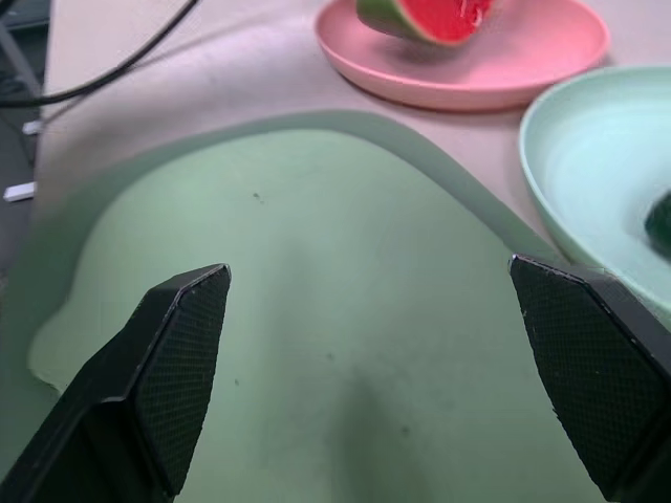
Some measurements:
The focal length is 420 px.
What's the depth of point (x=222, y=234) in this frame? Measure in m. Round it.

~0.18 meters

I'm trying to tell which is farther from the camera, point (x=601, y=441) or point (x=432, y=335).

Point (x=432, y=335)

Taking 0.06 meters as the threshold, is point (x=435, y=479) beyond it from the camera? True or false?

True

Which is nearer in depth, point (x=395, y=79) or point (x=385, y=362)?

Point (x=385, y=362)

